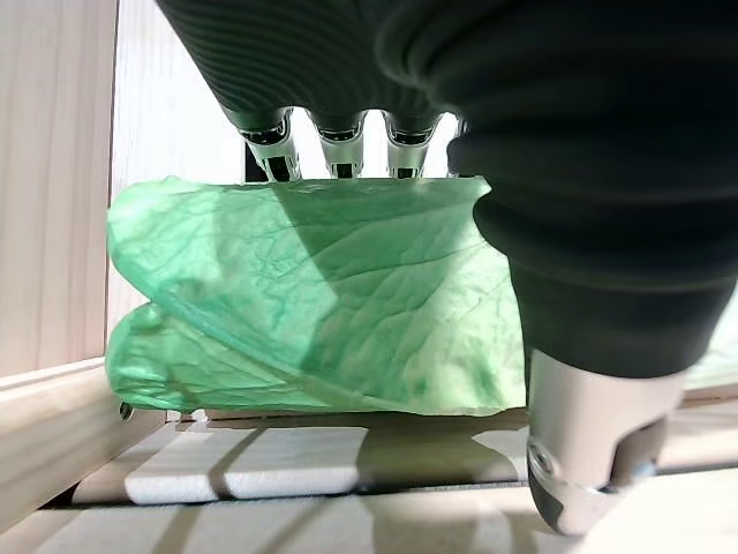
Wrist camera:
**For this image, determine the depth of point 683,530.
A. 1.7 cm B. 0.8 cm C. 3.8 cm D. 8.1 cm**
D. 8.1 cm

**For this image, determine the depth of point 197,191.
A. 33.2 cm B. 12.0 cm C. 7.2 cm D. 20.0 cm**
B. 12.0 cm

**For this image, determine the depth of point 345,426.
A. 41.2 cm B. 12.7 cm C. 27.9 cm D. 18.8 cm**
B. 12.7 cm

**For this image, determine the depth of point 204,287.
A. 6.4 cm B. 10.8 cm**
B. 10.8 cm

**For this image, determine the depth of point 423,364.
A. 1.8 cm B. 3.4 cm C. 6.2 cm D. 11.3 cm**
D. 11.3 cm

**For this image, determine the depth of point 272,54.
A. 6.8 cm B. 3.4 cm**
A. 6.8 cm

